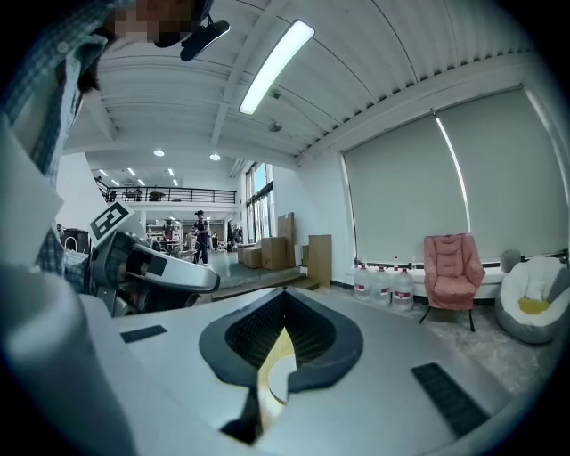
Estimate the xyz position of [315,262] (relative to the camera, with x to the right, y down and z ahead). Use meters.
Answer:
(0.592, 0.750, 2.522)

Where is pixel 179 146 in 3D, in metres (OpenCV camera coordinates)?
(-1.760, -1.286, 1.712)

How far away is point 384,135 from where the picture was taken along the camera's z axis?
1534mm

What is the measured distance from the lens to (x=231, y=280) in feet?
7.209

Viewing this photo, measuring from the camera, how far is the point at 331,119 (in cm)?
178.5

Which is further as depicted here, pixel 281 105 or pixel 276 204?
pixel 276 204

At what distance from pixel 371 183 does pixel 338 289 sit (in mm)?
1781

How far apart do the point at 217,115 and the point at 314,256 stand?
9.197ft

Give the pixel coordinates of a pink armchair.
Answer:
(451,263)

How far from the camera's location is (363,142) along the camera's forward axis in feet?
6.041

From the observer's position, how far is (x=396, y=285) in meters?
1.246

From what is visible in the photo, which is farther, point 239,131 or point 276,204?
point 276,204

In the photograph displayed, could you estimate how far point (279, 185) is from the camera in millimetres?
3710

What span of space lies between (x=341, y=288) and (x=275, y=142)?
2.953 m

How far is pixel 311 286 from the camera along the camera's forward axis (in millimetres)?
2188

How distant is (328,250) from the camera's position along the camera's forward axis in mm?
2338

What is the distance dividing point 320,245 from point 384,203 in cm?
132.5
